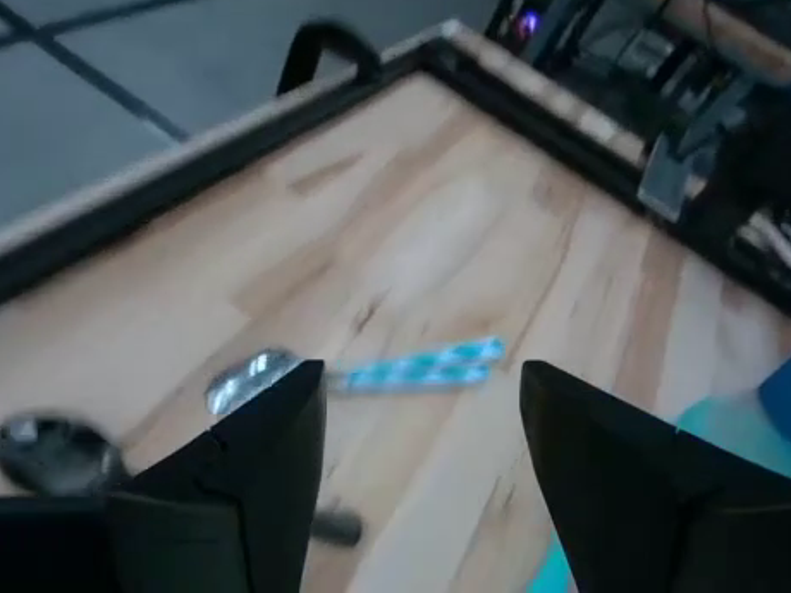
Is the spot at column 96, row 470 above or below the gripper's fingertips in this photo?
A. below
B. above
A.
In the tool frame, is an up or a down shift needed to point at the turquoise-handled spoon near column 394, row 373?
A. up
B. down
B.
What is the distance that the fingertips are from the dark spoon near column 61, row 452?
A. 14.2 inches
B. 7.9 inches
B.
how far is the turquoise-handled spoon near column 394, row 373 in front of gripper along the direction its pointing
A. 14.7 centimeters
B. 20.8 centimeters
B.
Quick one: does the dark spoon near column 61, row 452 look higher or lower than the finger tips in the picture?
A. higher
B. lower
B.
